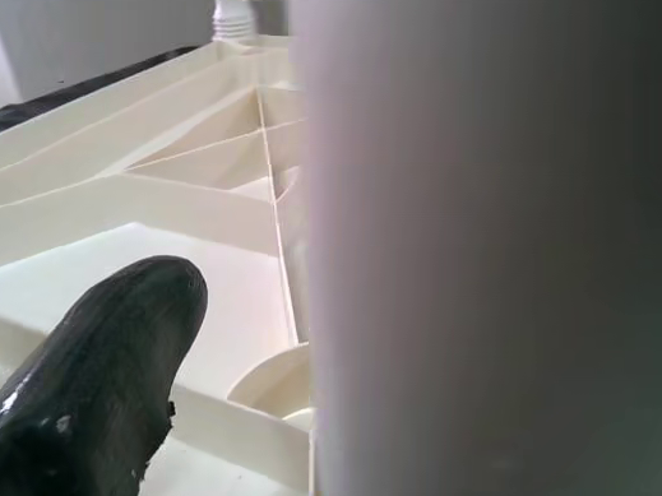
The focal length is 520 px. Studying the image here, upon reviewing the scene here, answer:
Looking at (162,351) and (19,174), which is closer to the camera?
(162,351)

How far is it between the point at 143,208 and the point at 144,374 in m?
0.22

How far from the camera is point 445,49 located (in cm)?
6.4

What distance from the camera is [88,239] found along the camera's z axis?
26.9cm

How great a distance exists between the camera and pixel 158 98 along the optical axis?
0.39 meters

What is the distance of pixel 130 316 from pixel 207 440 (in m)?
0.08

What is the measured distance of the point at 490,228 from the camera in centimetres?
6.2

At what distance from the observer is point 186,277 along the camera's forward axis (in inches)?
3.52

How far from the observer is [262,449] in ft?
0.45

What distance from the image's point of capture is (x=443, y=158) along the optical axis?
0.07 meters

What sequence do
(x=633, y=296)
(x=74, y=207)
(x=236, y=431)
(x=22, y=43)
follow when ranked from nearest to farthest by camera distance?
(x=633, y=296) → (x=236, y=431) → (x=74, y=207) → (x=22, y=43)

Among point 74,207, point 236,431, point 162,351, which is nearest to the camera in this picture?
point 162,351

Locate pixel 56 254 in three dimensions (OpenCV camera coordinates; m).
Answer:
(-0.139, 0.003, 0.254)

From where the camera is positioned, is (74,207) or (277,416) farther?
(74,207)

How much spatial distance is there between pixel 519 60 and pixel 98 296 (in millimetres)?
63

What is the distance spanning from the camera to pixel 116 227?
27.5 centimetres

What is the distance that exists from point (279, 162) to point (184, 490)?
220mm

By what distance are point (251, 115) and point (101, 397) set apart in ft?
1.11

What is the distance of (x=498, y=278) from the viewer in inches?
2.45

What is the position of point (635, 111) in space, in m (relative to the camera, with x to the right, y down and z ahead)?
(0.030, -0.014, 0.051)

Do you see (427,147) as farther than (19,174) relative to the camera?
No

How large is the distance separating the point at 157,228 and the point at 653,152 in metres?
0.25

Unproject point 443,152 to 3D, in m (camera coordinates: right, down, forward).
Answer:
(0.015, -0.013, 0.067)
